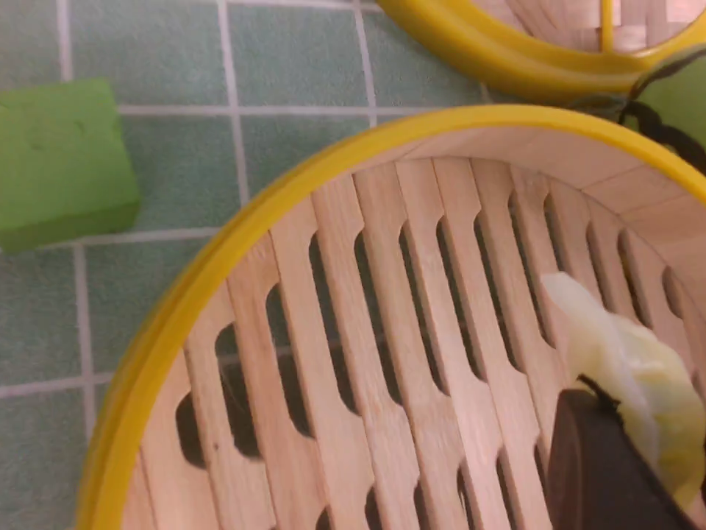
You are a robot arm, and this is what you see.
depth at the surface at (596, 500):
8 cm
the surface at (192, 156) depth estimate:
22 cm
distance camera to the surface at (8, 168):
17 cm
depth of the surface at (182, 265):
21 cm
